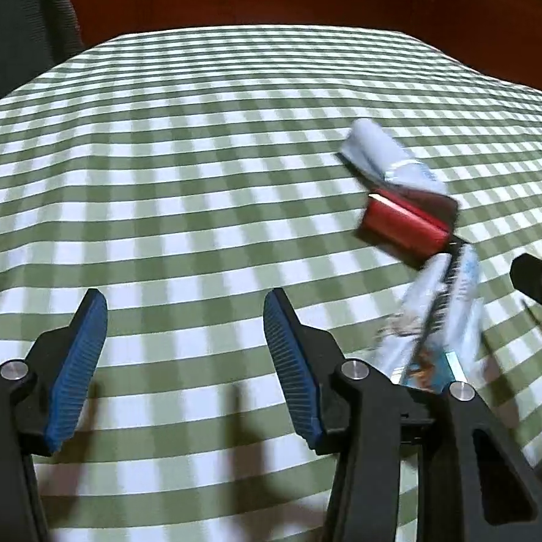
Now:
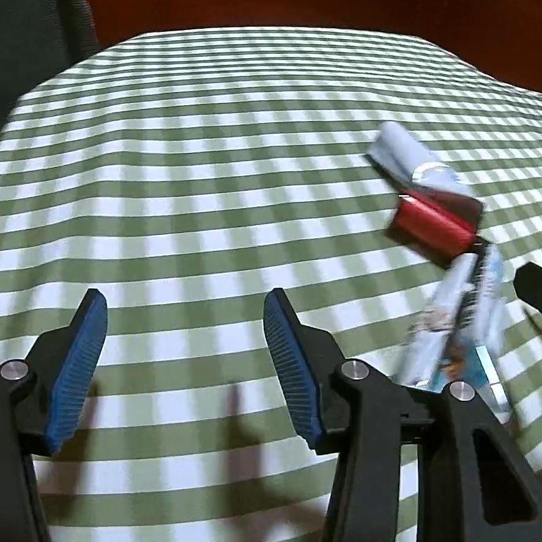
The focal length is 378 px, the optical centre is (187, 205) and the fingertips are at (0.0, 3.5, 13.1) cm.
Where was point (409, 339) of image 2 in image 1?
[376, 344]
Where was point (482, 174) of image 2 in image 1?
[462, 169]
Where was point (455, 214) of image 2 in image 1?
[428, 213]
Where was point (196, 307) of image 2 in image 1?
[156, 311]
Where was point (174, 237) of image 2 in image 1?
[136, 241]
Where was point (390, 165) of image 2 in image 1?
[362, 163]
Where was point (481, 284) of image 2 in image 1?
[454, 286]
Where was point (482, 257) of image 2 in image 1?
[456, 257]
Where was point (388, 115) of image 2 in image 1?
[363, 112]
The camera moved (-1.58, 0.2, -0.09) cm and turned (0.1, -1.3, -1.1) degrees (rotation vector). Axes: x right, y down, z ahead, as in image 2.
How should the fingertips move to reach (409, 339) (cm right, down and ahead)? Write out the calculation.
Match in image 1: (376, 344)
Lens distortion: too large to triangulate
Estimated depth ≈ 15.0 cm
Right of the camera ≈ 10.7 cm
Down from the camera ≈ 6.4 cm
From the fingertips = (right, down, depth) − fingertips = (10.7, 6.4, 15.0) − (0.0, 3.5, 13.1) = (10.7, 2.9, 1.9) cm
Would closing now pinch that exact spot? no
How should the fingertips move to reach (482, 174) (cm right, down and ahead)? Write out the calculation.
Match in image 1: (462, 169)
Lens distortion: too large to triangulate
Estimated depth ≈ 23.7 cm
Right of the camera ≈ 24.0 cm
Down from the camera ≈ -2.5 cm
From the fingertips = (right, down, depth) − fingertips = (24.0, -2.5, 23.7) − (0.0, 3.5, 13.1) = (24.0, -6.0, 10.6) cm
Would closing now pinch that exact spot? no
